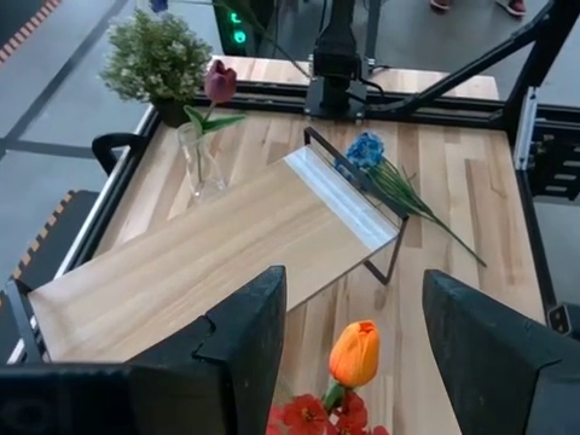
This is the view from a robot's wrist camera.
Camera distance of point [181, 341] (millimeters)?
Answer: The camera is 66 millimeters from point [181, 341].
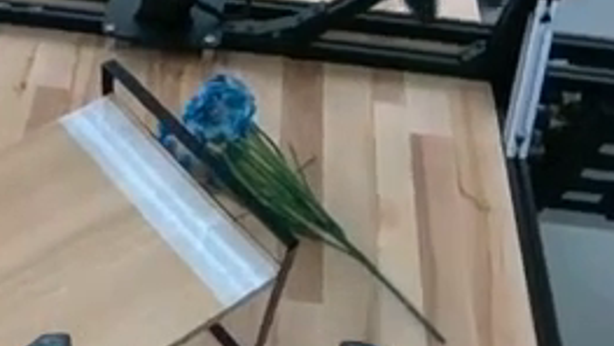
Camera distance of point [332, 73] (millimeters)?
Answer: The camera is 853 millimeters from point [332, 73].
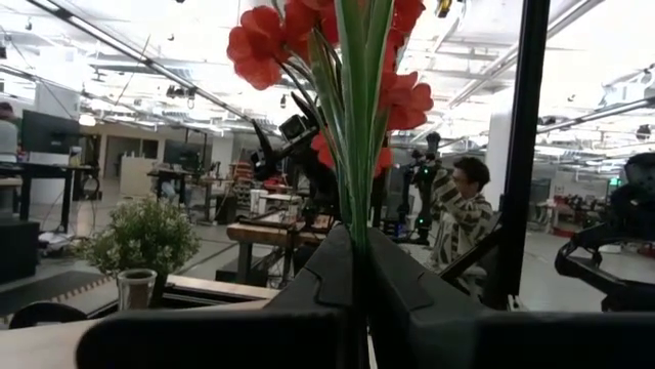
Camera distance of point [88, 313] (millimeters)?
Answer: The camera is 559 millimeters from point [88, 313].
